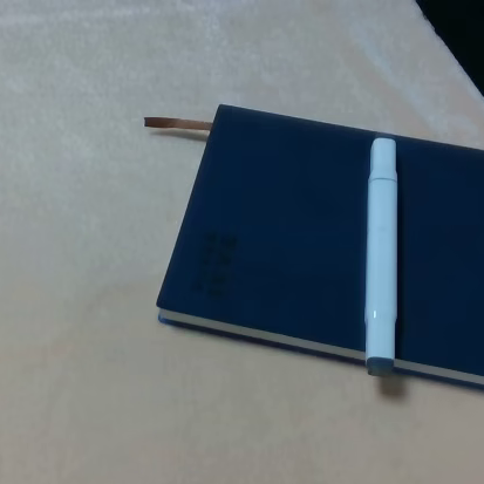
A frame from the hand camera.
Jaw opening for the pen? Reply in plain English.
Answer:
Looks like 0.6 in.
